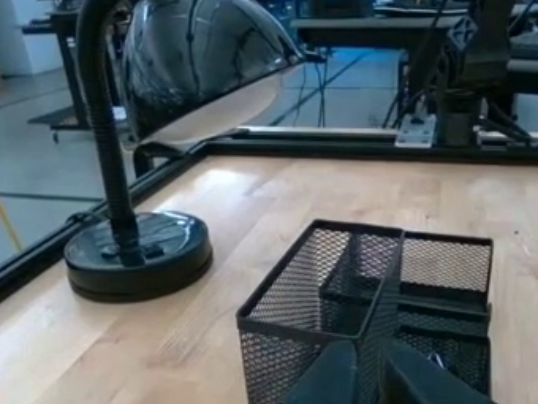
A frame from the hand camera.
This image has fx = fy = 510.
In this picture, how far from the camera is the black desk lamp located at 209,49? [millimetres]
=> The depth is 310 mm.
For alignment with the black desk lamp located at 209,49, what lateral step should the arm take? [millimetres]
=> Should be 75 mm left.
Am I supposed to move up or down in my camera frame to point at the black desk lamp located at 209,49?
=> Move the hand up.
